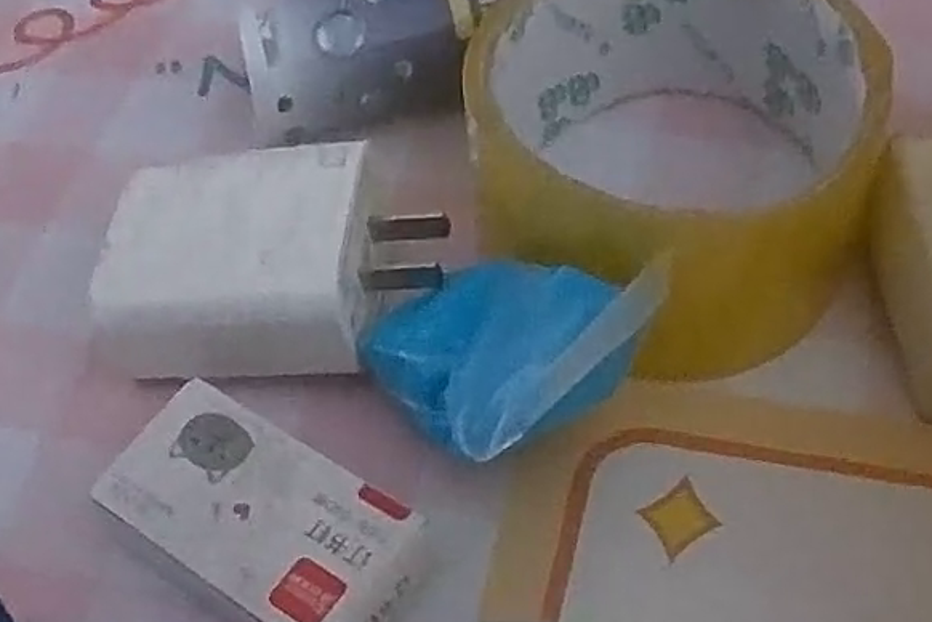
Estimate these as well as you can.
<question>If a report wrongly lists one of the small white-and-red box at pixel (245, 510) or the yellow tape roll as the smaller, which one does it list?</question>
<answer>the yellow tape roll</answer>
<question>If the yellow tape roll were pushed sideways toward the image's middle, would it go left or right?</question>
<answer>left</answer>
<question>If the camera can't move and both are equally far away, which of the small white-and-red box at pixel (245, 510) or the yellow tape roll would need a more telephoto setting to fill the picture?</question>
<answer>the small white-and-red box</answer>
